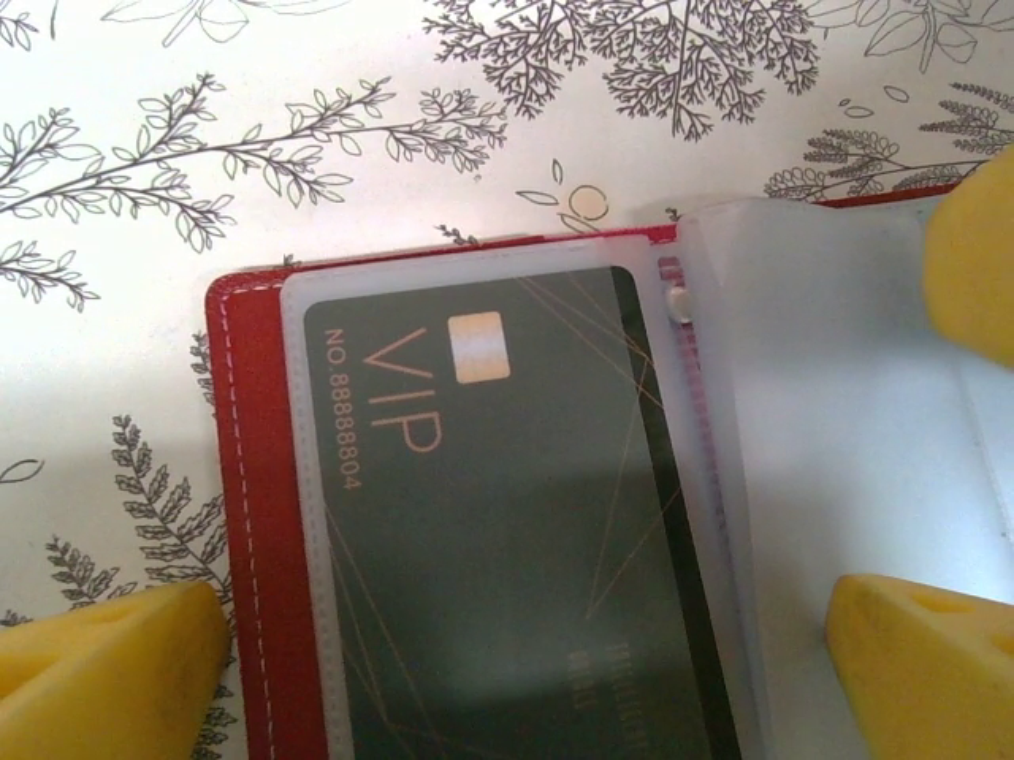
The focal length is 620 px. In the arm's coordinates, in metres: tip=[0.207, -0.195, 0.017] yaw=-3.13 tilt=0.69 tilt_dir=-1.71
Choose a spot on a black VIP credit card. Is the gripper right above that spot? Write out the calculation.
Black VIP credit card: at (491, 523)
Where the gripper would land: (524, 606)
Error right in the image ~ -0.006 m
Error up in the image ~ 0.012 m
Image right, in the arm's axes = (cos(yaw), sin(yaw)) = (cos(-3.13), sin(-3.13)) = (-1.000, -0.012)
Image up, in the arm's axes = (-sin(yaw), cos(yaw)) = (0.012, -1.000)
Move = error right * image right + error up * image up = -0.006 * (-1.000, -0.012) + 0.012 * (0.012, -1.000) = (0.006, -0.012) m
Goal = tip + move = (0.207, -0.195) + (0.006, -0.012) = (0.213, -0.207) m
Distance to move = sqrt(0.006**2 + (-0.012)**2) = 0.013 m
Lined up (within 0.02 m)? 0.013 < 0.02, so yes
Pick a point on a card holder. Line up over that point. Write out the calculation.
Card holder: at (254, 523)
Where the gripper would land: (524, 606)
Error right in the image ~ -0.042 m
Error up in the image ~ 0.012 m
Image right, in the arm's axes = (cos(yaw), sin(yaw)) = (cos(-3.13), sin(-3.13)) = (-1.000, -0.012)
Image up, in the arm's axes = (-sin(yaw), cos(yaw)) = (0.012, -1.000)
Move = error right * image right + error up * image up = -0.042 * (-1.000, -0.012) + 0.012 * (0.012, -1.000) = (0.042, -0.011) m
Goal = tip + move = (0.207, -0.195) + (0.042, -0.011) = (0.249, -0.206) m
Distance to move = sqrt(0.042**2 + (-0.011)**2) = 0.043 m
Lined up to begin with (within 0.02 m)? 0.043 >= 0.02, so no
